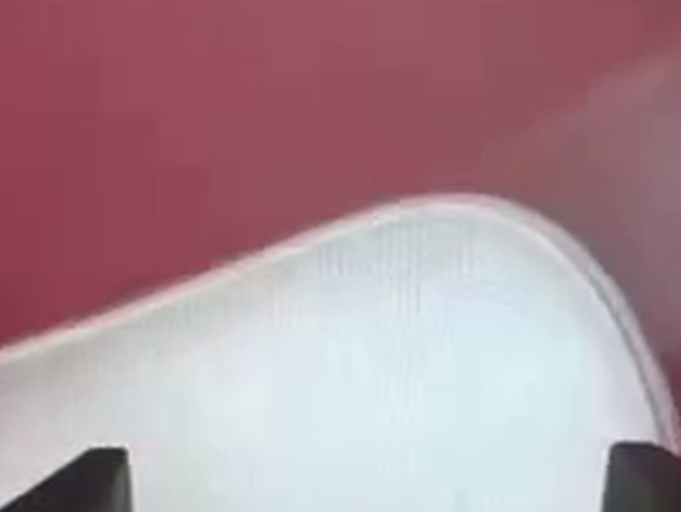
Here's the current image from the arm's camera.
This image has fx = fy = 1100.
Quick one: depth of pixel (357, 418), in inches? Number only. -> 6.7
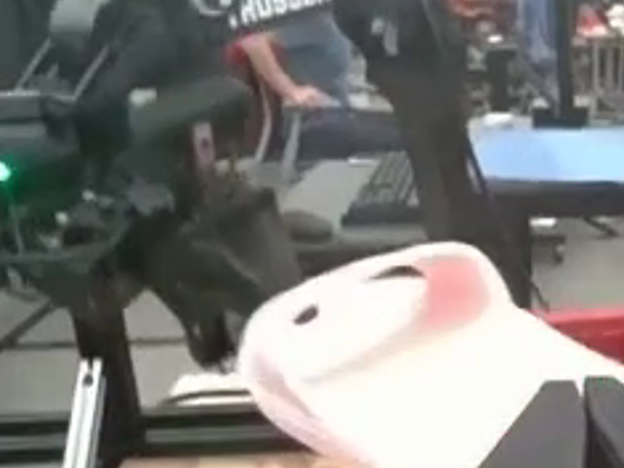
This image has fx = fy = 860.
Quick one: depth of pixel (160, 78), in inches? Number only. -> 20.0
